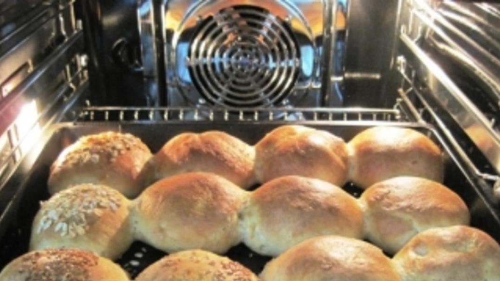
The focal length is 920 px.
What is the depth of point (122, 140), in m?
0.961
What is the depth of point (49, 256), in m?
0.790
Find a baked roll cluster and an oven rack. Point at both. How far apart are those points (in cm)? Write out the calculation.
Baked roll cluster: at (250, 161), depth: about 96.3 cm
Oven rack: at (237, 114), depth: about 109.5 cm
Offset across the image: about 6.5 cm
Depth offset = 109.5 - 96.3 = 13.2 cm
Straight-line distance = sqrt(offset across the image^2 + depth offset^2) = sqrt(6.5^2 + 13.2^2) = 14.7 cm
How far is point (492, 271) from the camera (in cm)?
78.2
